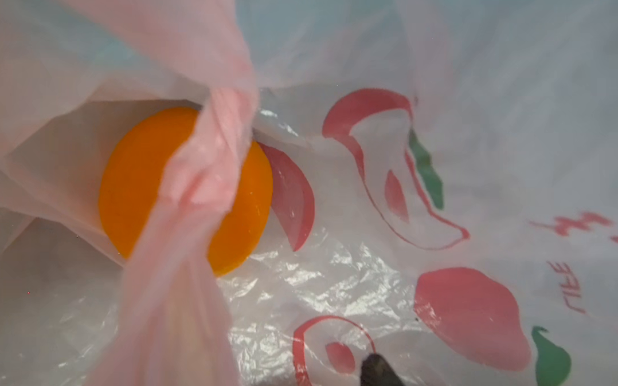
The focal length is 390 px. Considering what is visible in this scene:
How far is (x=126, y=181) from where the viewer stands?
15.0 cm

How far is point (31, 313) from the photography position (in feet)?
0.593

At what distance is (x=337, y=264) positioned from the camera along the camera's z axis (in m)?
0.213

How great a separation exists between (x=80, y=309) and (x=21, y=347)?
31 millimetres

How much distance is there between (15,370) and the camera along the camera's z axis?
177 mm

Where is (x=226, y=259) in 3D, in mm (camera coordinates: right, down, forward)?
(-37, 26, 169)

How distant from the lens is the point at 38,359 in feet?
0.590

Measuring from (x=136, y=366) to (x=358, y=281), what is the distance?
114 millimetres

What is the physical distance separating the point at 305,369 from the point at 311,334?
16 mm

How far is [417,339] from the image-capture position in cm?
21.3

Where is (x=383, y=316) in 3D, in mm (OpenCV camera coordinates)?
(37, 59, 213)

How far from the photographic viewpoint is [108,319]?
0.187m

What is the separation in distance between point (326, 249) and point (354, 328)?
4.0 centimetres

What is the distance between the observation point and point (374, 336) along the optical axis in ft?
0.693

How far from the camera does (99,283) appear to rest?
0.188 meters

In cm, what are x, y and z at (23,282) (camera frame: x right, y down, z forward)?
(-14.3, 4.2, 18.1)
